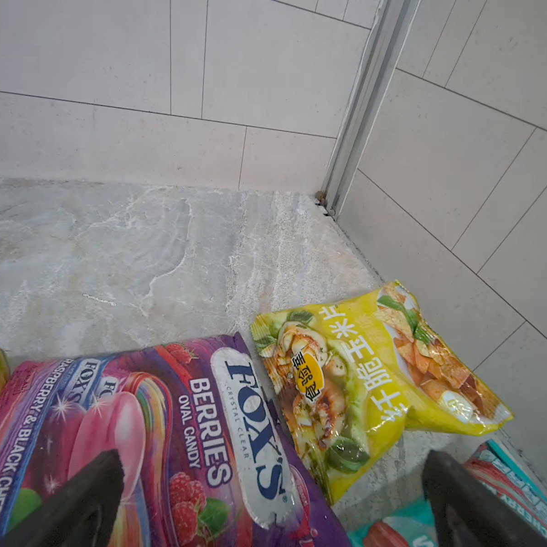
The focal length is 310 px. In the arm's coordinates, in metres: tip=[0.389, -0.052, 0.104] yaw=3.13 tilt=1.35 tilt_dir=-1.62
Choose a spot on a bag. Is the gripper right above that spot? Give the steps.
Bag: at (168, 403)
Going straight down, the gripper lands at: (240, 536)
Gap right in the picture ≈ -0.043 m
Gap up in the picture ≈ 0.051 m
Picture right, in the arm's axes = (cos(yaw), sin(yaw)) = (cos(3.13), sin(3.13)) = (-1.000, 0.012)
Picture up, in the arm's axes = (-sin(yaw), cos(yaw)) = (-0.012, -1.000)
Move = gap right · picture right + gap up · picture up = -0.043 · (-1.000, 0.012) + 0.051 · (-0.012, -1.000) = (0.042, -0.052) m
Target = tip + move = (0.389, -0.052) + (0.042, -0.052) = (0.431, -0.104) m
Distance to move = √(0.042² + (-0.052)²) = 0.067 m
Lined up (within 0.02 m)? 0.067 ≥ 0.02, so no
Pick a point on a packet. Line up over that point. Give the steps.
Packet: at (366, 374)
Going straight down, the gripper lands at: (240, 536)
Gap right in the picture ≈ 0.069 m
Gap up in the picture ≈ 0.073 m
Picture right, in the arm's axes = (cos(yaw), sin(yaw)) = (cos(3.13), sin(3.13)) = (-1.000, 0.012)
Picture up, in the arm's axes = (-sin(yaw), cos(yaw)) = (-0.012, -1.000)
Move = gap right · picture right + gap up · picture up = 0.069 · (-1.000, 0.012) + 0.073 · (-0.012, -1.000) = (-0.070, -0.072) m
Target = tip + move = (0.389, -0.052) + (-0.070, -0.072) = (0.319, -0.124) m
Distance to move = √((-0.070)² + (-0.072)²) = 0.100 m
Already lined up (within 0.02 m)? 0.100 ≥ 0.02, so no
